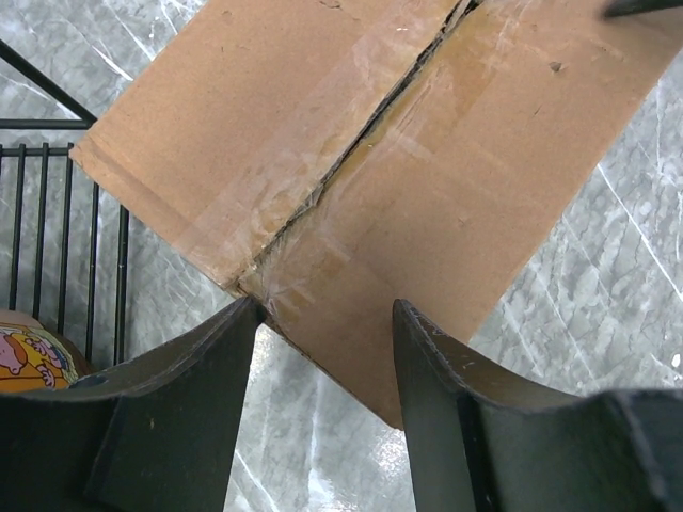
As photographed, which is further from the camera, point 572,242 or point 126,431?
point 572,242

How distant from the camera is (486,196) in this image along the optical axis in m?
0.160

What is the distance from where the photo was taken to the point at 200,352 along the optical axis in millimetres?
93

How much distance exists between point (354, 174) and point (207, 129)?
58 millimetres

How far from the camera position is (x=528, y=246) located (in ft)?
0.516

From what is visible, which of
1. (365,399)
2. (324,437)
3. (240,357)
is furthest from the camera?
(324,437)

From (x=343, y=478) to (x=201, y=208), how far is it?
17.9cm

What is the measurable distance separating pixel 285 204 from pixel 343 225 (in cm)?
2.3

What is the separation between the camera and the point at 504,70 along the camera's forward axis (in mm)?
167

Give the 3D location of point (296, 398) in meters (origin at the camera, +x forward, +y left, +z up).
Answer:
(0.246, 0.026, -0.082)

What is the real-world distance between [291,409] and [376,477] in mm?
63

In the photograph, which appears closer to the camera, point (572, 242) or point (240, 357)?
point (240, 357)

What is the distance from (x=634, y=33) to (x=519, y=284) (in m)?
0.142

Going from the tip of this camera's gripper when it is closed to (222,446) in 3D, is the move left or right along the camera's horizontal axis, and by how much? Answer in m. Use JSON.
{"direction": "left", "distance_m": 0.025}

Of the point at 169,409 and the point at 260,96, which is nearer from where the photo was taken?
the point at 169,409

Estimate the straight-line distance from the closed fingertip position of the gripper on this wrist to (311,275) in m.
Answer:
0.014

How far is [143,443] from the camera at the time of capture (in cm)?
6.6

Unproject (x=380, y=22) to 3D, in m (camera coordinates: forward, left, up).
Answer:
(0.163, -0.016, 0.093)

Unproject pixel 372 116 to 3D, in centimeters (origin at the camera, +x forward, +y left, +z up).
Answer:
(16.1, -1.3, 5.5)

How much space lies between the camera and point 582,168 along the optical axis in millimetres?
161

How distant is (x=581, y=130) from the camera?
0.535ft

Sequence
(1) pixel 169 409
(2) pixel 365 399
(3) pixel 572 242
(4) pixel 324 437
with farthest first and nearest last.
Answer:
1. (3) pixel 572 242
2. (4) pixel 324 437
3. (2) pixel 365 399
4. (1) pixel 169 409

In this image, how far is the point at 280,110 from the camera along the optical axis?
0.518ft

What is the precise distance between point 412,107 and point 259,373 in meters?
0.170

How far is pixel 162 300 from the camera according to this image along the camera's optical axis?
0.249 m

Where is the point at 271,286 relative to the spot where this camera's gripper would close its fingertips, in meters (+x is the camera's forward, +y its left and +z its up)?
(0.006, 0.019, 0.007)

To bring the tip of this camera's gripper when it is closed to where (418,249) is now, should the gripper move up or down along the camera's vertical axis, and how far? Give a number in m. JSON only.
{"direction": "up", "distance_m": 0.021}
